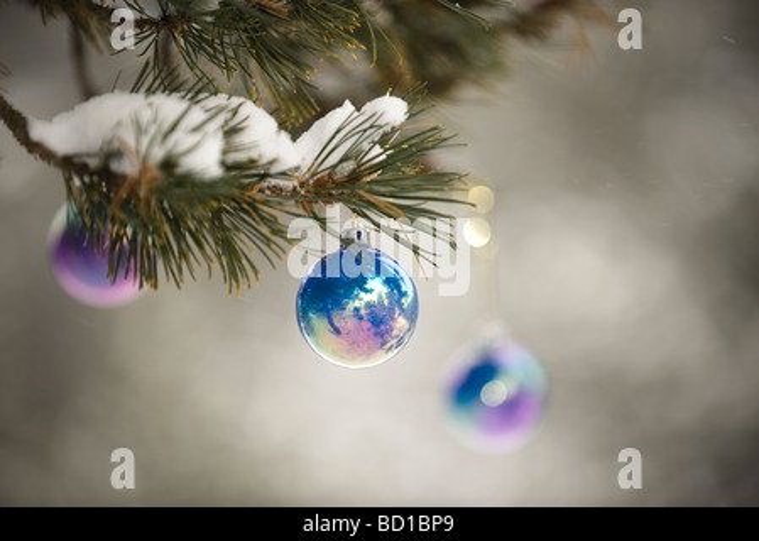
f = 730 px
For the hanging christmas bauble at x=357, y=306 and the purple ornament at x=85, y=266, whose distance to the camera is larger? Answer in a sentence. Looking at the hanging christmas bauble at x=357, y=306 and the purple ornament at x=85, y=266, the one further back is the purple ornament.
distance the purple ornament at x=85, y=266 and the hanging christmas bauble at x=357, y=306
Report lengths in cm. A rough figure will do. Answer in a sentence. The actual distance between the purple ornament at x=85, y=266 and the hanging christmas bauble at x=357, y=306 is close to 21 centimeters.
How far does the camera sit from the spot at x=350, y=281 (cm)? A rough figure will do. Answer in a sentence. The spot at x=350, y=281 is at a depth of 32 centimeters.
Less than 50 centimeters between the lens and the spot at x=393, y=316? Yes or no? Yes
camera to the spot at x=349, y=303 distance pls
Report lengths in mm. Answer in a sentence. From the viewpoint of this photo, the spot at x=349, y=303 is 317 millimeters away.
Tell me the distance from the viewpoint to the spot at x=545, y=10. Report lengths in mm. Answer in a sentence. The camera is separated from the spot at x=545, y=10 by 464 millimeters.
